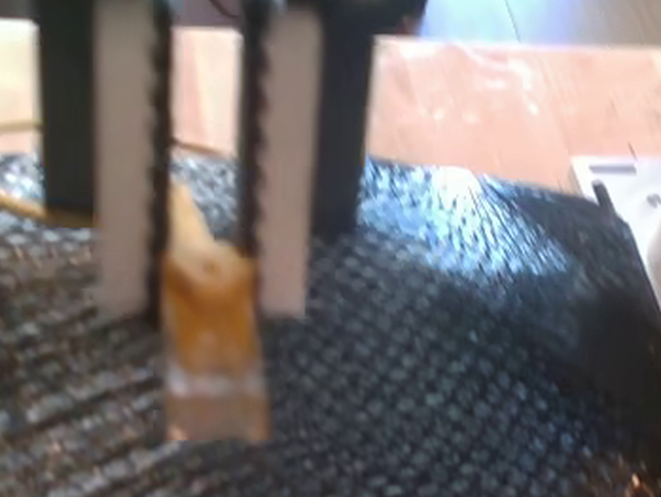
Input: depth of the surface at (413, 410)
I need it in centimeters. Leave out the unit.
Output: 44.8
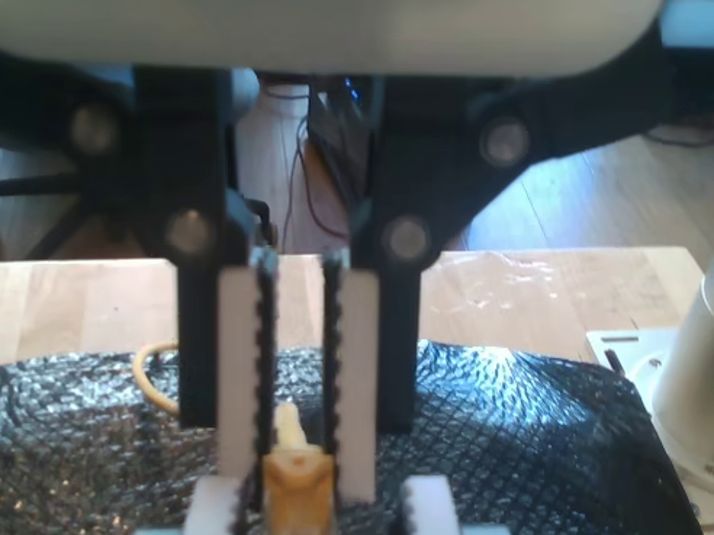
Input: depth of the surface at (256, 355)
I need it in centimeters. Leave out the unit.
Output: 15.0
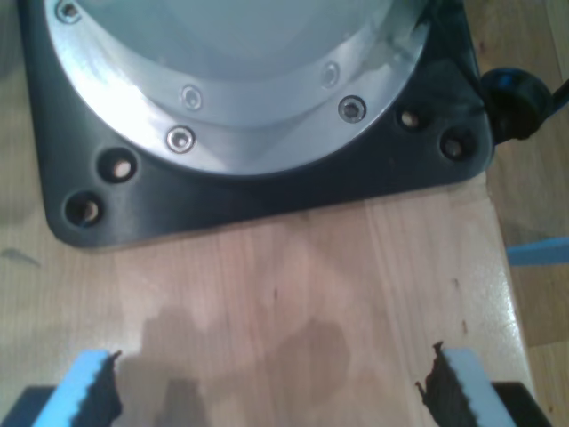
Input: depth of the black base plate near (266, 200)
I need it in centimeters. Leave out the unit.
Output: 16.4
